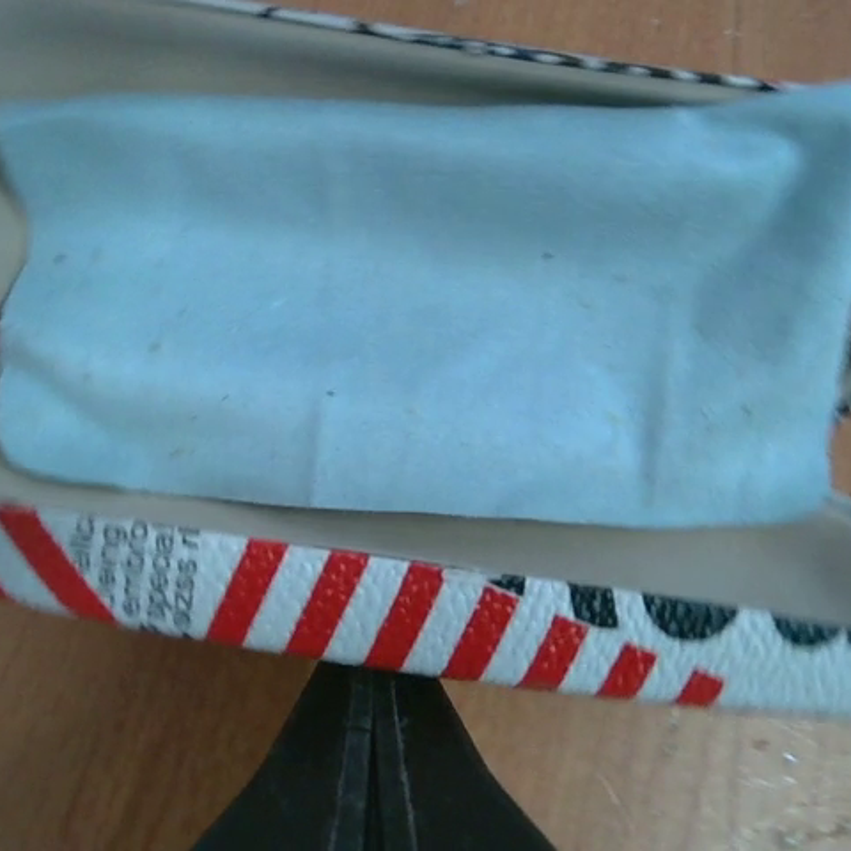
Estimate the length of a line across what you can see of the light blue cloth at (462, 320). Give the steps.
Real size ≈ 6.4 cm
Edge pixels: (458, 108), (467, 515)
Apparent size = √((467 - 458)² + (515 - 108)²) = 407 px
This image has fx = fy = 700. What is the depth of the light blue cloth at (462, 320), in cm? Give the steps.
Depth = focal length × real size / apparent size = 700 × 6.4 / 407 = 11.0 cm
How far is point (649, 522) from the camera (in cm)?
11.2
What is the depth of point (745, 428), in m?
0.11
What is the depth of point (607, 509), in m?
0.11
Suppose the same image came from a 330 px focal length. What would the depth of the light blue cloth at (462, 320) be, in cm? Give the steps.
Depth = focal length × real size / apparent size = 330 × 6.4 / 407 = 5.2 cm
